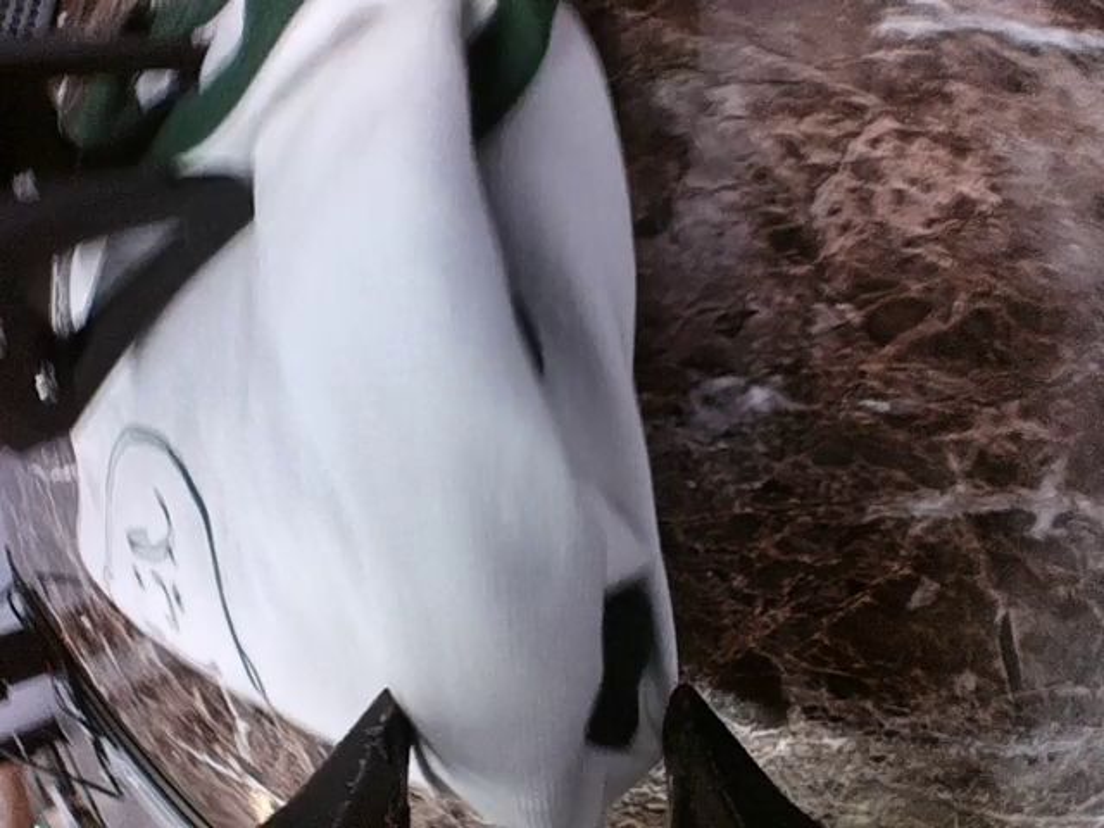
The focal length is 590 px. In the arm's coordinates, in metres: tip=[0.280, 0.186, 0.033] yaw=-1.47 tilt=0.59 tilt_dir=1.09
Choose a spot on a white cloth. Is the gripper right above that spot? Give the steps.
White cloth: pixel (304, 470)
Going straight down, the gripper lands at: (538, 715)
Gap right in the image ≈ -0.065 m
Gap up in the image ≈ 0.035 m
Image right, in the arm's axes = (cos(yaw), sin(yaw)) = (cos(-1.47), sin(-1.47)) = (0.101, -0.995)
Image up, in the arm's axes = (-sin(yaw), cos(yaw)) = (0.995, 0.101)
Move = gap right × image right + gap up × image up = -0.065 × (0.101, -0.995) + 0.035 × (0.995, 0.101) = (0.028, 0.068) m
Target = tip + move = (0.280, 0.186) + (0.028, 0.068) = (0.308, 0.254) m
Distance to move = √(0.028² + 0.068²) = 0.074 m
Lined up (within 0.02 m)? 0.074 ≥ 0.02, so no
